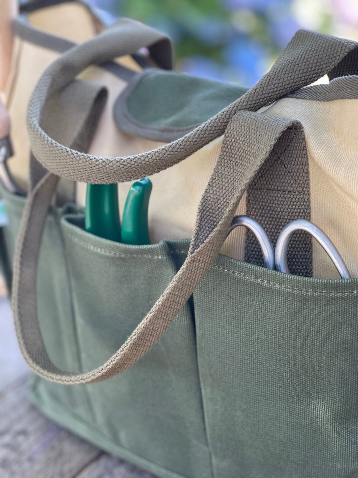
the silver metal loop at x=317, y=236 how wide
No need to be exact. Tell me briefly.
About 0.05m, judging by the image.
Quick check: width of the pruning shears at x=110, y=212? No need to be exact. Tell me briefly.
Probably around 0.05m.
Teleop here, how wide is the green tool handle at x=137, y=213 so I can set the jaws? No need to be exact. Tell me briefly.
About 0.02m.
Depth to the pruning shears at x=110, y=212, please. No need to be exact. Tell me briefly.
About 0.56m from the camera.
